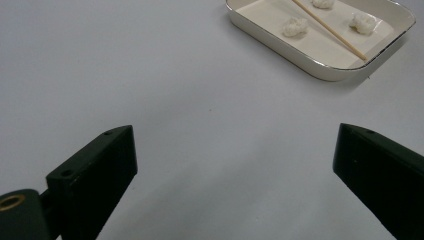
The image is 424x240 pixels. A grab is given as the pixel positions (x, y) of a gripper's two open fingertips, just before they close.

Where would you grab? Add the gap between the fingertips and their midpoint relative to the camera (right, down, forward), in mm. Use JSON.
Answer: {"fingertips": [[329, 44], [346, 37]], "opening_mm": 25, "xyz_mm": [125, -79, 214]}

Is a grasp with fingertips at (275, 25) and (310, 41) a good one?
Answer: Yes

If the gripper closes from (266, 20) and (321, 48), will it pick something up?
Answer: Yes

